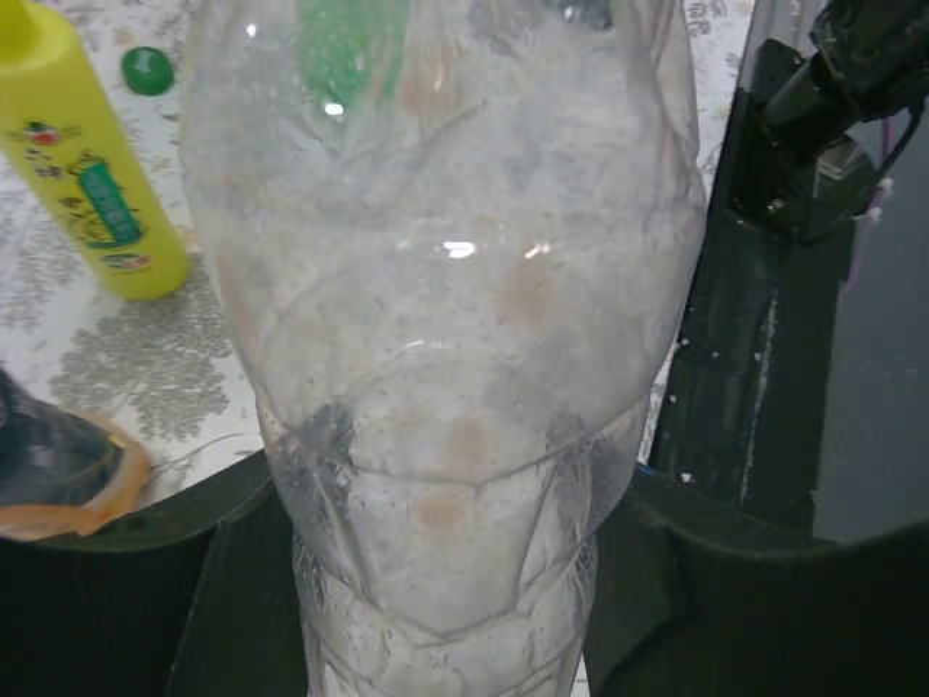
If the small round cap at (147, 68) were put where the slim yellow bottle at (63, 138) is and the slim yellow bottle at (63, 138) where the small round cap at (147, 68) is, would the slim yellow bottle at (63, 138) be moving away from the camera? Yes.
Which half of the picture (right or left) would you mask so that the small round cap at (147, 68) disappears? Left.
